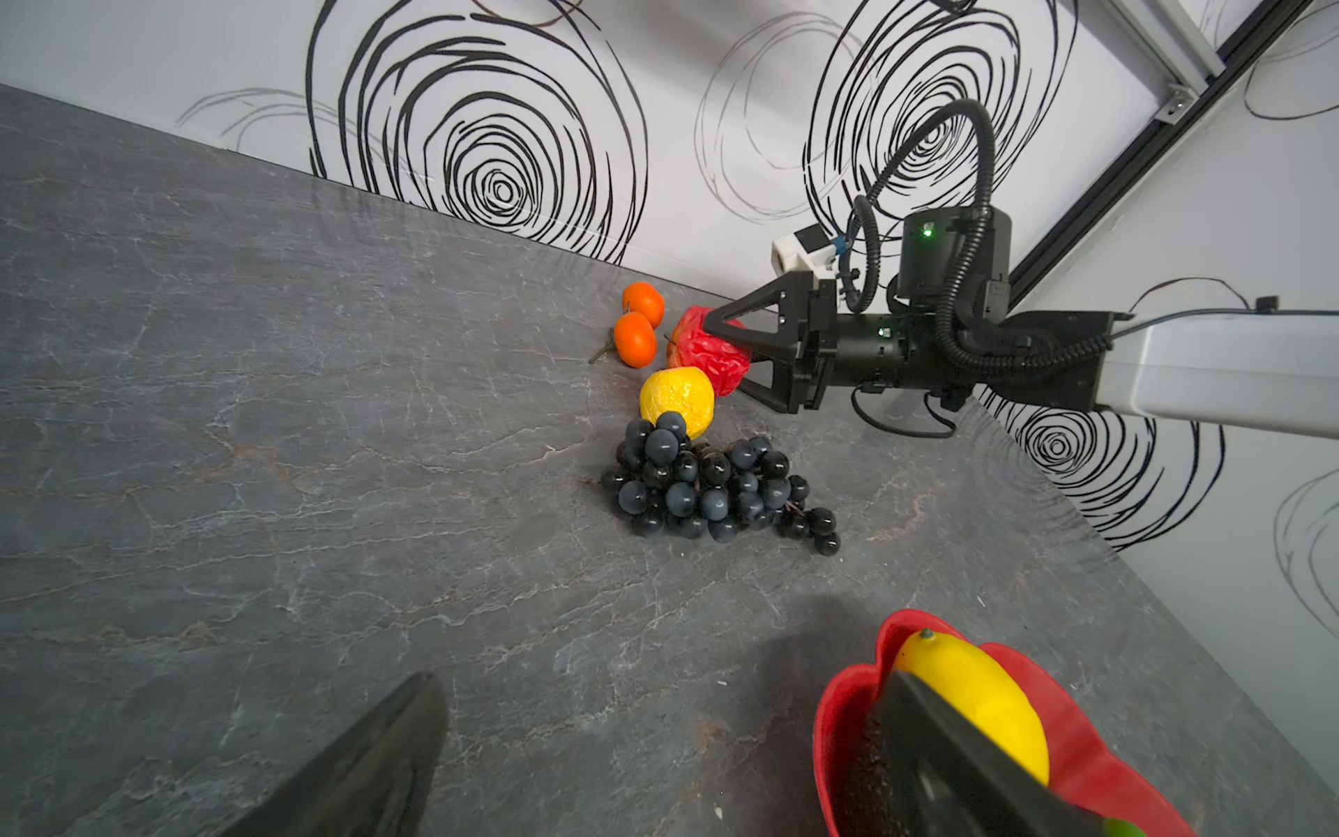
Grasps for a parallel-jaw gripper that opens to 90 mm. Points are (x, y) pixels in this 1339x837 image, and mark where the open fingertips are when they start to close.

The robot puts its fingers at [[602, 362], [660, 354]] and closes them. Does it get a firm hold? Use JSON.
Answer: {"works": true}

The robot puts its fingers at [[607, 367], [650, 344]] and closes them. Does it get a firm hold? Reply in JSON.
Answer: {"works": true}

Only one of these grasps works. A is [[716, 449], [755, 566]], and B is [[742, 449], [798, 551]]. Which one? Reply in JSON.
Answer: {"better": "A", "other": "slips"}

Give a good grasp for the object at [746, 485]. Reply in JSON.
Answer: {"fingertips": [[681, 543], [705, 438]]}

